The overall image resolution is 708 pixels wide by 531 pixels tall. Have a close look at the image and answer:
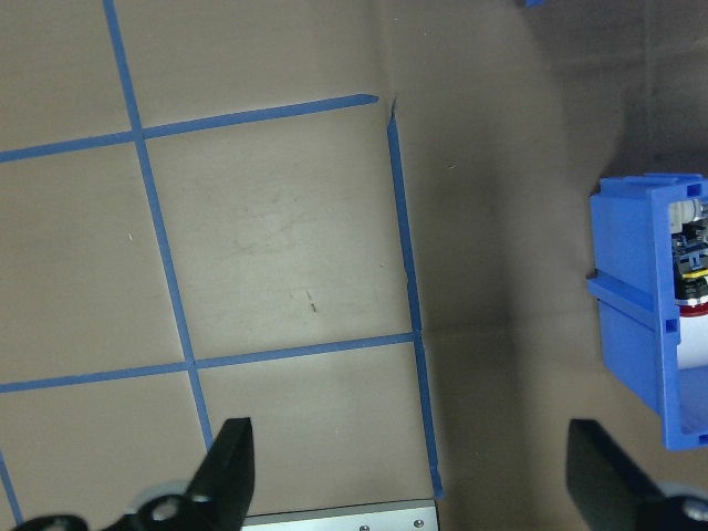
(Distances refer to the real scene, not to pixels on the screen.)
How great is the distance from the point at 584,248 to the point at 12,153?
22.16 inches

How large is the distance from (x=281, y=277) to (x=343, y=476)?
0.232m

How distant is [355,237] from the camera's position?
503 millimetres

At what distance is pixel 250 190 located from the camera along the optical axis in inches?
19.53

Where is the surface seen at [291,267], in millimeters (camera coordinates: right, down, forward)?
(-67, 1, 511)

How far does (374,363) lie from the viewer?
53.1 cm

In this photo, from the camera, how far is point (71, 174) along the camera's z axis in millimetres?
497

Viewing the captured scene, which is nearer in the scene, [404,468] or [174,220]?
[174,220]

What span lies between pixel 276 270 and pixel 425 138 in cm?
19.4

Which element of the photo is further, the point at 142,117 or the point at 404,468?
the point at 404,468

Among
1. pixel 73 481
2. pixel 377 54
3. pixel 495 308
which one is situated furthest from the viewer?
pixel 73 481

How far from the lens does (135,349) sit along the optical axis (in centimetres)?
53.5

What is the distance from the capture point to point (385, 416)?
543 mm

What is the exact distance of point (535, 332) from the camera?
51.8 cm

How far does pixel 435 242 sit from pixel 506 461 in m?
0.253

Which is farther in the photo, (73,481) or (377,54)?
(73,481)

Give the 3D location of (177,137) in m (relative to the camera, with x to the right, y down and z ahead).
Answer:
(-0.172, -0.122, 0.487)

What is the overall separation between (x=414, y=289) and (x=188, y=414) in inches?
10.91

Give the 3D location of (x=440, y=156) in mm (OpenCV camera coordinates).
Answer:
(78, -103, 483)

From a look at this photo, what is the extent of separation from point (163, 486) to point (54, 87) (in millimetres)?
429

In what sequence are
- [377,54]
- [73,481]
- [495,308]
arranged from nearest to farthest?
[377,54] < [495,308] < [73,481]

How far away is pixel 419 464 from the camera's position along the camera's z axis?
1.819 ft

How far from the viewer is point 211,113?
0.481 m
